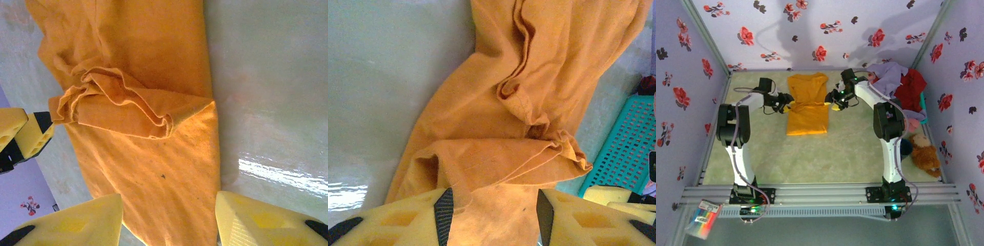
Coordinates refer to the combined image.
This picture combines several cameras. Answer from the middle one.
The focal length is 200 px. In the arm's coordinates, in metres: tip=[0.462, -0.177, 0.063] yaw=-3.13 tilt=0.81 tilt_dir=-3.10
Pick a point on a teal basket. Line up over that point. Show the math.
Teal basket: pixel (625, 153)
Going straight down, the gripper lands at: (468, 167)
Gap right in the image ~ 0.405 m
Gap up in the image ~ -0.193 m, ignoring height (the point only appears above the landing spot because of the viewpoint)
Image right, in the arm's axes = (cos(yaw), sin(yaw)) = (cos(-3.13), sin(-3.13)) = (-1.000, -0.012)
Image up, in the arm's axes = (-sin(yaw), cos(yaw)) = (0.012, -1.000)
Move = gap right * image right + gap up * image up = 0.405 * (-1.000, -0.012) + (-0.193) * (0.012, -1.000) = (-0.407, 0.188) m
New position = tip + move = (0.462, -0.177) + (-0.407, 0.188) = (0.055, 0.011) m
Distance to move = sqrt((-0.407)**2 + 0.188**2) = 0.448 m
Lined up already (within 0.02 m)? 0.448 >= 0.02, so no
